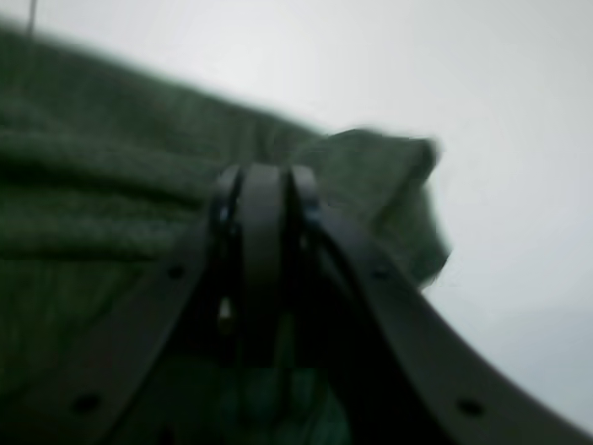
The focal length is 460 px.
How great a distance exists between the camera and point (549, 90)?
0.557ft

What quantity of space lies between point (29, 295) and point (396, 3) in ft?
0.500

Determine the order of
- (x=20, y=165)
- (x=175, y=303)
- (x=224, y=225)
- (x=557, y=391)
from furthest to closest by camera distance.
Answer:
(x=557, y=391), (x=20, y=165), (x=224, y=225), (x=175, y=303)

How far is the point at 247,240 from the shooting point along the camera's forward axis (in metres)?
0.093

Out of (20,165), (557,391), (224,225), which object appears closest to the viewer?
(224,225)

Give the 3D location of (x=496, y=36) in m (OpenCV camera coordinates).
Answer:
(0.069, -0.064, 0.166)

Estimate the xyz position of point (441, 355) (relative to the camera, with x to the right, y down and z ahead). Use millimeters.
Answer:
(20, 19, 65)

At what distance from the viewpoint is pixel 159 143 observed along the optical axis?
0.145 meters

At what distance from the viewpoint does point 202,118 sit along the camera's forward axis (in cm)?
14.8

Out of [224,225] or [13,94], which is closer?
[224,225]

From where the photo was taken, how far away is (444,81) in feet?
0.541

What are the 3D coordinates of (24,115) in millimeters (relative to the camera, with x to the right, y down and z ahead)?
(-84, -33, 140)

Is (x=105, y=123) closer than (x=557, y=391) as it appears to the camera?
Yes

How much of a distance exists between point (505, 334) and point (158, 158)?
0.464 feet

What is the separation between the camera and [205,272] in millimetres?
84

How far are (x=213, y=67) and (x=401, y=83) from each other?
0.211ft

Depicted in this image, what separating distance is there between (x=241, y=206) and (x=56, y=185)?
7.5cm

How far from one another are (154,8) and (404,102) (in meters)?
0.089

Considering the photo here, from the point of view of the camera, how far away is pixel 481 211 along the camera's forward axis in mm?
171

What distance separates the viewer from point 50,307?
0.139 metres

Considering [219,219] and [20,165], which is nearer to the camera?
[219,219]

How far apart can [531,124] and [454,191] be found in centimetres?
3.6

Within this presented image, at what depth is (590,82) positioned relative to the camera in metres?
0.171
